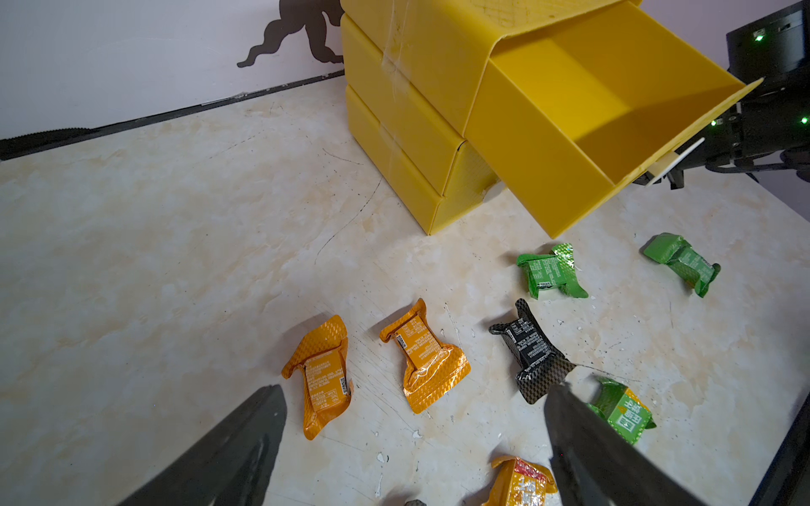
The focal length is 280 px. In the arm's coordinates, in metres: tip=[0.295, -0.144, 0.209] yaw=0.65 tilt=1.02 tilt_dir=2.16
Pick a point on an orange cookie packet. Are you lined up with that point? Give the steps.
Orange cookie packet: at (322, 376)
Where the gripper would land if lowered vertically: (386, 417)
Offset right in the image ~ -0.060 m
Offset up in the image ~ 0.030 m
Image right, in the arm's axes = (cos(yaw), sin(yaw)) = (cos(0.65), sin(0.65)) = (0.796, 0.605)
Image up, in the arm's axes = (-sin(yaw), cos(yaw)) = (-0.605, 0.796)
Move = offset right * image right + offset up * image up = -0.060 * (0.796, 0.605) + 0.030 * (-0.605, 0.796) = (-0.066, -0.012) m
Target = tip + move = (0.295, -0.144) + (-0.066, -0.012) = (0.229, -0.156) m
Length of the move = sqrt((-0.066)**2 + (-0.012)**2) = 0.067 m
Lined up (within 0.02 m)? 0.067 >= 0.02, so no
